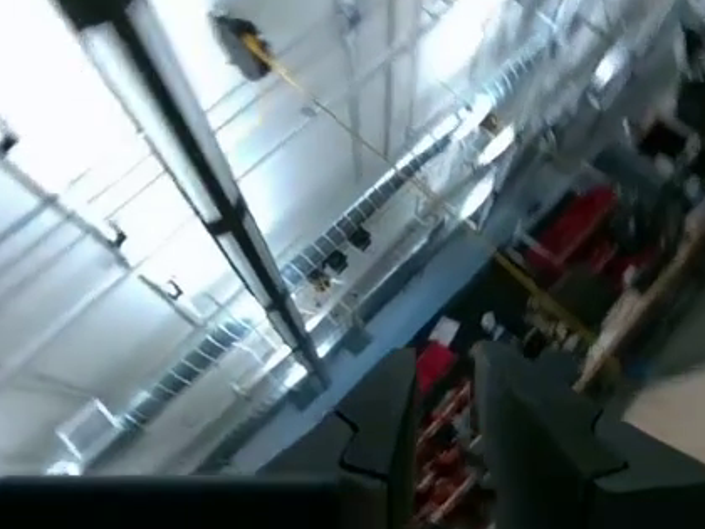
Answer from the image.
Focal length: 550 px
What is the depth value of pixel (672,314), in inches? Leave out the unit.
152.5
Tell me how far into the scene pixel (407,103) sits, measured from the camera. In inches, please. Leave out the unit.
158.1
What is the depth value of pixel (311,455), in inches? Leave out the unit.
2.4
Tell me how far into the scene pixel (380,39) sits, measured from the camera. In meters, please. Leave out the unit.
3.326
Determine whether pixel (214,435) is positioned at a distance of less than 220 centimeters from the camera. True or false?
false
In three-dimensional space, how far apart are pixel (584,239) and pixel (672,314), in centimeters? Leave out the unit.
115.0
